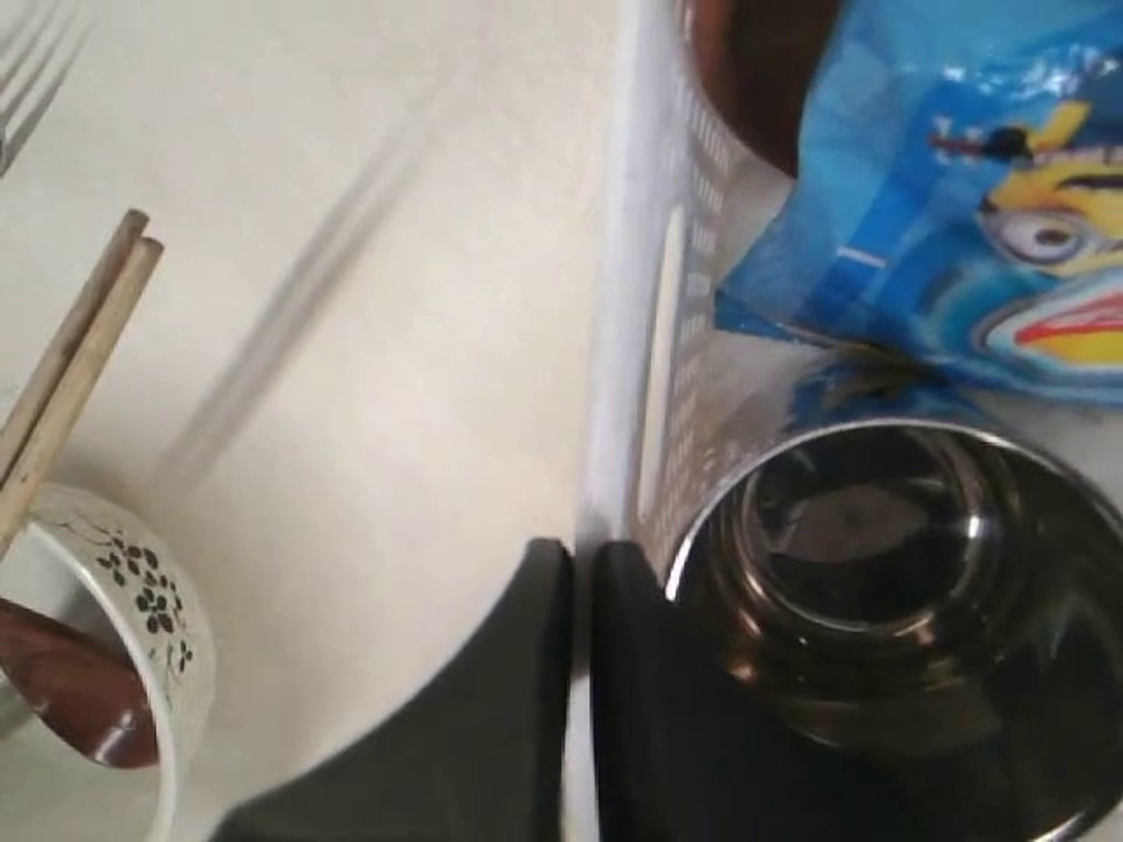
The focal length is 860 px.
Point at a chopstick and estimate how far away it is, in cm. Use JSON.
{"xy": [57, 393], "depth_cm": 18.1}
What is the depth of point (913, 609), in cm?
17.6
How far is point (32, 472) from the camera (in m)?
0.187
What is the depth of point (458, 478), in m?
0.231
